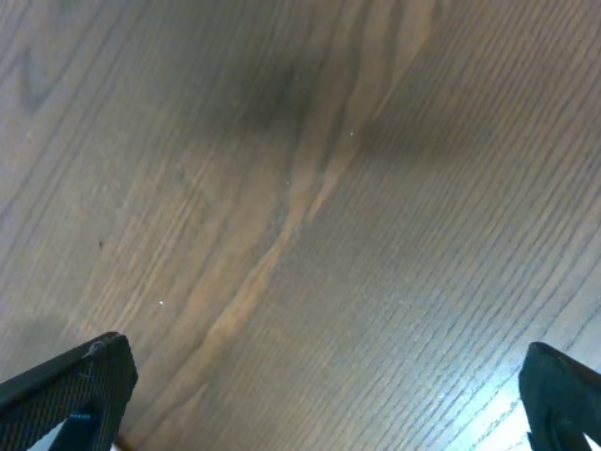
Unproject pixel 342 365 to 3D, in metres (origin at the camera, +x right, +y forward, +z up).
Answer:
(0.028, 0.265, -0.091)

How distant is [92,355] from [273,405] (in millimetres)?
221

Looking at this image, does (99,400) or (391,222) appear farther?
(391,222)

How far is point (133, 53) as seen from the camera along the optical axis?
321mm

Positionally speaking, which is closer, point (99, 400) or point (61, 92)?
point (99, 400)

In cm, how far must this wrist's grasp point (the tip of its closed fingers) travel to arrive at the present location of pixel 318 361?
18.5

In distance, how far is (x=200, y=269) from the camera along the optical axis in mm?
302

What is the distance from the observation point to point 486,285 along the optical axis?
23.2 cm

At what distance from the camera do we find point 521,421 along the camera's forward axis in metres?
0.23

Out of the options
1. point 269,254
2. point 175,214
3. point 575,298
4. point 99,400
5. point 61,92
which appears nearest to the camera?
point 99,400

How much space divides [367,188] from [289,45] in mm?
111

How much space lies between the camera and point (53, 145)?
353 mm

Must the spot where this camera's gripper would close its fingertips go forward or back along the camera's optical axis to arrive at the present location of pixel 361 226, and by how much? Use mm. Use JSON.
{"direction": "forward", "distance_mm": 163}

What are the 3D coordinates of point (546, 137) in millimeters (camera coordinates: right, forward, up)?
(138, 219, 49)

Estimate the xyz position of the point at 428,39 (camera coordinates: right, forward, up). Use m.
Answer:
(0.078, 0.240, 0.112)

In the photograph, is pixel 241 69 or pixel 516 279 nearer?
pixel 516 279

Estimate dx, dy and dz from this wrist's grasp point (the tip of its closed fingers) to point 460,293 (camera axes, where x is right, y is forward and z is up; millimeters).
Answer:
(91, 143, -6)

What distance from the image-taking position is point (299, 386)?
27.6 centimetres

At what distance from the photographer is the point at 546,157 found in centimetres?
21.9

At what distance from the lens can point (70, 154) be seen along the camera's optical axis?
1.137 feet

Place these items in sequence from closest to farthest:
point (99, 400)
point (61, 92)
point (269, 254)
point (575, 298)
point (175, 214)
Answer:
point (99, 400) < point (575, 298) < point (269, 254) < point (175, 214) < point (61, 92)

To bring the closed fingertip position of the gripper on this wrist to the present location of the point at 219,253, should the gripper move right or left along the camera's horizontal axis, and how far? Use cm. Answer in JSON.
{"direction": "left", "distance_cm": 6.2}

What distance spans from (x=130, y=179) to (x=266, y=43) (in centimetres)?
14.7

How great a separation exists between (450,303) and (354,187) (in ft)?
0.30

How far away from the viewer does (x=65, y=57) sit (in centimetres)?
34.6

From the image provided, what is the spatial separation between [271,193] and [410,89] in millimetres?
112

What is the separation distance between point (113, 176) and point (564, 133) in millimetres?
316
